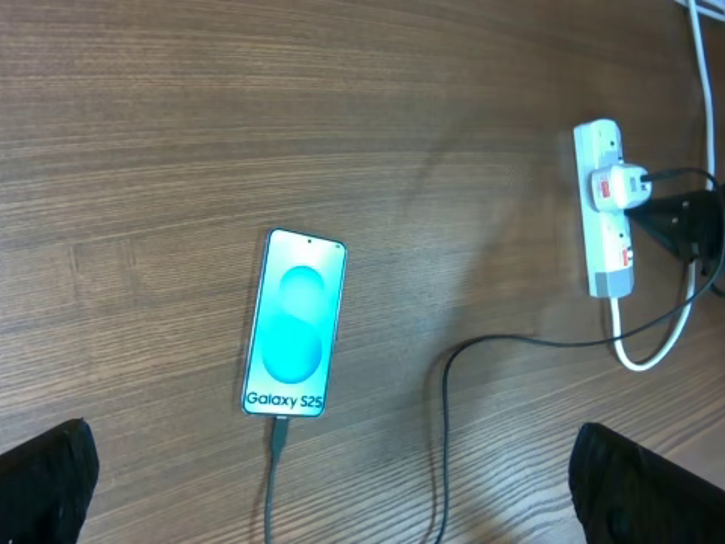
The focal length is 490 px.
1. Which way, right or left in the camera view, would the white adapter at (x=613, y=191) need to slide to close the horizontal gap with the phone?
Left.
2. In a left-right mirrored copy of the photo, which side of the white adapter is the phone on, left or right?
Right.
